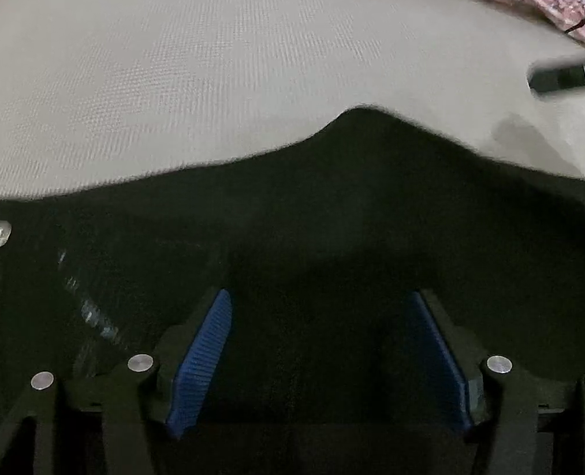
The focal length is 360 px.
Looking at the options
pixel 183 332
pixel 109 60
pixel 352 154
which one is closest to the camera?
pixel 183 332

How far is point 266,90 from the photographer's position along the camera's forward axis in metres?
0.210

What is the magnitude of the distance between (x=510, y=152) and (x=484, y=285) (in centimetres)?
14.8

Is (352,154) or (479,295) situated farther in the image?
(352,154)

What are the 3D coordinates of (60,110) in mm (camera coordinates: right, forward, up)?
(-151, 182, 76)

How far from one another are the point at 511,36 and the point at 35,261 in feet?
1.653

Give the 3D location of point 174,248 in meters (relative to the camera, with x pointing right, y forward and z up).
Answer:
(-0.045, 0.131, -0.005)

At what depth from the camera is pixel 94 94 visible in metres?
0.190

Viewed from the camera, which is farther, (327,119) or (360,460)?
(327,119)

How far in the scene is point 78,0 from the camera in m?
0.235

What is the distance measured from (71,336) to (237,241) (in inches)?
2.97

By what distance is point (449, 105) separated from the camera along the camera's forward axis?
0.235m

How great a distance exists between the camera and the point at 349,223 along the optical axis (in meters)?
0.145

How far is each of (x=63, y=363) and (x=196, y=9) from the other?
27.0 cm

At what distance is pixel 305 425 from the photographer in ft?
0.376

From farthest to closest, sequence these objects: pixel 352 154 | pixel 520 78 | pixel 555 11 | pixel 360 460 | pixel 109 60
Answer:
1. pixel 555 11
2. pixel 520 78
3. pixel 109 60
4. pixel 352 154
5. pixel 360 460

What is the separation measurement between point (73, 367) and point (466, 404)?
0.408 ft

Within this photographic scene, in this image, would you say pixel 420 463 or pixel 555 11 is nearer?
pixel 420 463

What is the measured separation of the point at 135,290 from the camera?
12.1cm

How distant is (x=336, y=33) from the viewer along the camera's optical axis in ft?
0.825

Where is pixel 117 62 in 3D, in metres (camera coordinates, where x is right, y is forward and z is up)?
(-0.126, 0.204, 0.118)

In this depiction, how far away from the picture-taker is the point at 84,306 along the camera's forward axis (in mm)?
114

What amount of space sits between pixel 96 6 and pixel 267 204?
26.8cm
